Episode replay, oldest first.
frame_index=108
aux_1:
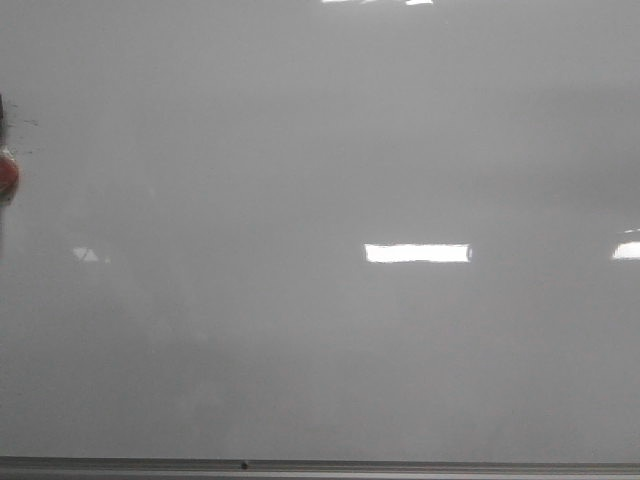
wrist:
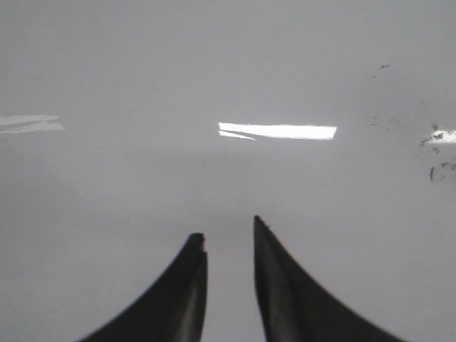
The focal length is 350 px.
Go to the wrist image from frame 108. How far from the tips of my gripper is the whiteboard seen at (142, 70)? 29.9 cm
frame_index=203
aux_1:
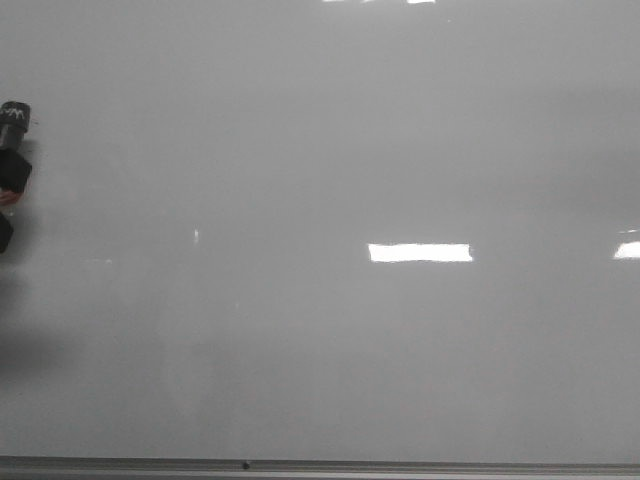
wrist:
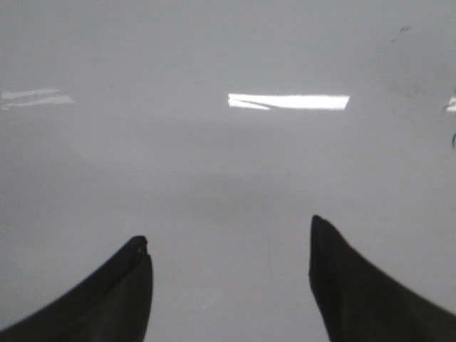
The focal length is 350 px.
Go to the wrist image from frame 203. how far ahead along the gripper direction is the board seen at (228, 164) 24.5 cm
